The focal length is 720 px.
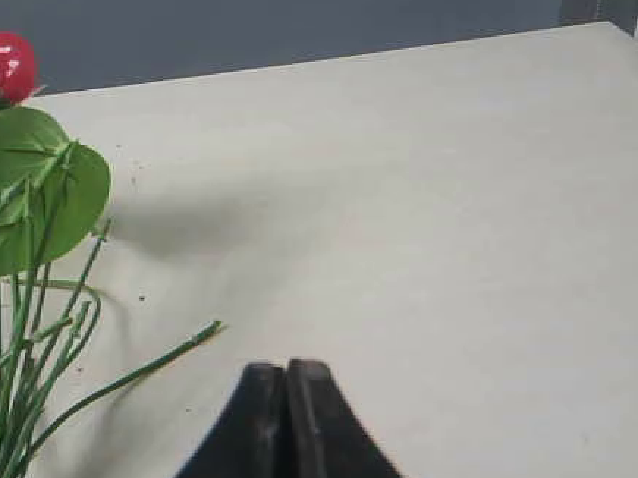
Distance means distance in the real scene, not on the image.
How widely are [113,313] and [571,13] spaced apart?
0.748m

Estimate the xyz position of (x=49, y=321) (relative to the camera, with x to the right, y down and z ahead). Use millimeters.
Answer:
(-151, 46, 402)

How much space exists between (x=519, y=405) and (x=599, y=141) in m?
0.248

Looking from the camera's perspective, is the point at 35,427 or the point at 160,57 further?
the point at 160,57

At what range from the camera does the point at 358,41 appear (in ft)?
3.110

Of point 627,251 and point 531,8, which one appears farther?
point 531,8

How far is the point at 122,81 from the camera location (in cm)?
94.2

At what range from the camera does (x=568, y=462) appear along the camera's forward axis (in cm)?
30.6

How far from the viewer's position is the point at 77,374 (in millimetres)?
370

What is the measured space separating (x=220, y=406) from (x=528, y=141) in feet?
0.962

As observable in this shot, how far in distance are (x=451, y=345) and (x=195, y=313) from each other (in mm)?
140

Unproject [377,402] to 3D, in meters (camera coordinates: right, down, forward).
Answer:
(0.027, 0.076, 0.338)

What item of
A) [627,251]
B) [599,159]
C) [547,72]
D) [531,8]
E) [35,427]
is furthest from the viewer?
[531,8]

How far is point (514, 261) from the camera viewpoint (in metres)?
0.411

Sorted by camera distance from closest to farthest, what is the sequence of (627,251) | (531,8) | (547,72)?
(627,251), (547,72), (531,8)

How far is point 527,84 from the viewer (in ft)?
1.917

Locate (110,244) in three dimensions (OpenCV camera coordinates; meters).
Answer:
(-0.134, 0.003, 0.462)

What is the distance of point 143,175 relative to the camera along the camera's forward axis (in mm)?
530

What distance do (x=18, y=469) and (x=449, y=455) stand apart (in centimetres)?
18.4

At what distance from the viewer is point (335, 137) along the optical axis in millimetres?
547

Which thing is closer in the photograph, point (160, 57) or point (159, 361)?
point (159, 361)

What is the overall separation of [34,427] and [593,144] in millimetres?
392

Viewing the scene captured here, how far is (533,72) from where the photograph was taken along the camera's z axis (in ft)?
1.969
